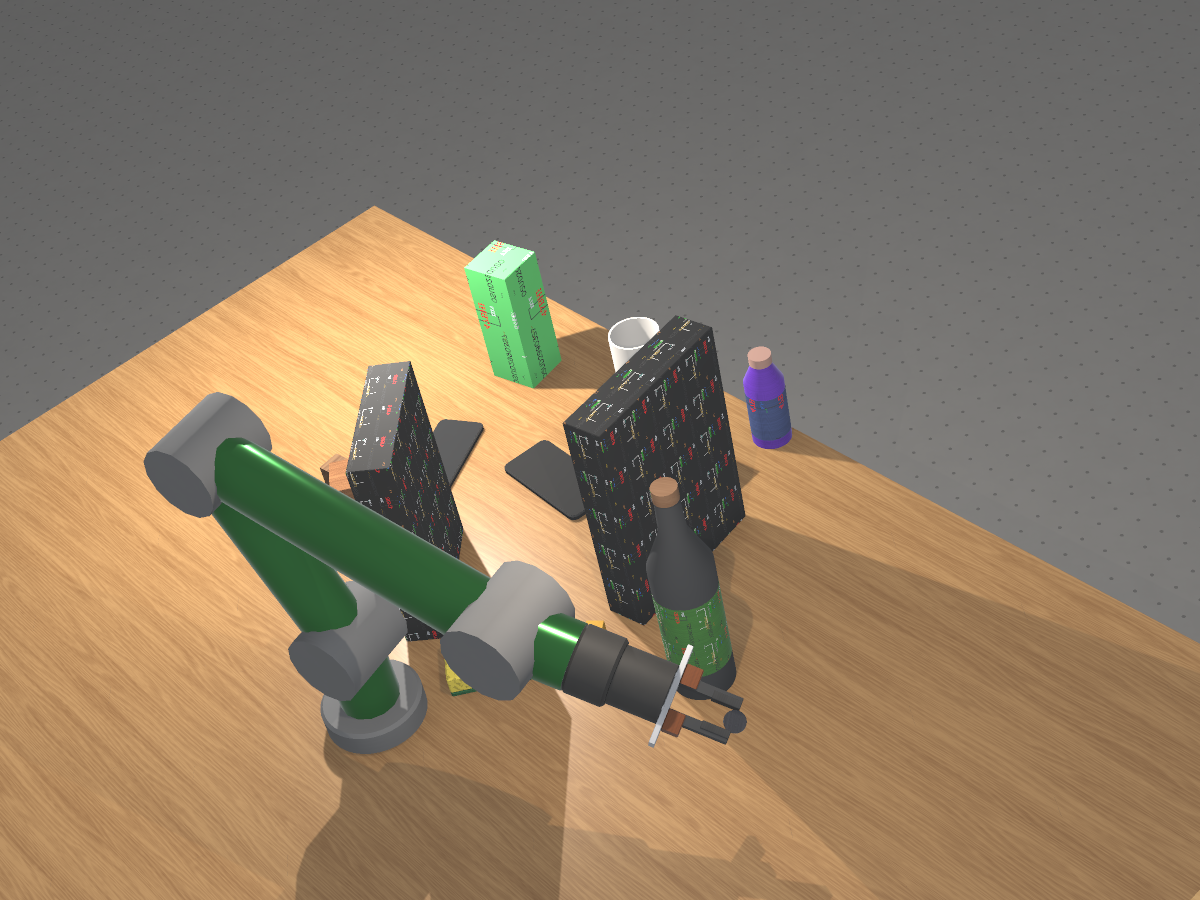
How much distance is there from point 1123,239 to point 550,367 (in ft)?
4.937

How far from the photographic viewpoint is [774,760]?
2.062 m

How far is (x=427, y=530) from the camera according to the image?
7.373 ft

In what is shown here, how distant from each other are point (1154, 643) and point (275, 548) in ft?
3.217

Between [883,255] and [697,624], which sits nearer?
[697,624]

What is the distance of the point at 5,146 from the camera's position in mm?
4751

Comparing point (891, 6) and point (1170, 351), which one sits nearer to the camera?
point (1170, 351)

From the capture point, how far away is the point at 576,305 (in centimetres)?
380.4

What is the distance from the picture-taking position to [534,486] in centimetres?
246.2

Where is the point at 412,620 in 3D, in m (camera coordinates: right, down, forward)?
(-0.228, 0.207, 2.274)

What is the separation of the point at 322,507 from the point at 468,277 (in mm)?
710

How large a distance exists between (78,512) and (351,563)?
862 millimetres

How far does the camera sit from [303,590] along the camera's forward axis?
2.062m

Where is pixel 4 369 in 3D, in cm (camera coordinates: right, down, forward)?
(-127.5, -17.2, 400.2)

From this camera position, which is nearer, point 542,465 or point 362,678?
point 362,678

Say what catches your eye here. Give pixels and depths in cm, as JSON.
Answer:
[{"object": "box", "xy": [513, 313], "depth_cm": 254.2}, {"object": "bottle", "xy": [766, 401], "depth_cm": 239.1}]

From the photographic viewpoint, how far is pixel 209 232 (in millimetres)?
4267

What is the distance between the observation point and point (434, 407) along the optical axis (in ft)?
8.656
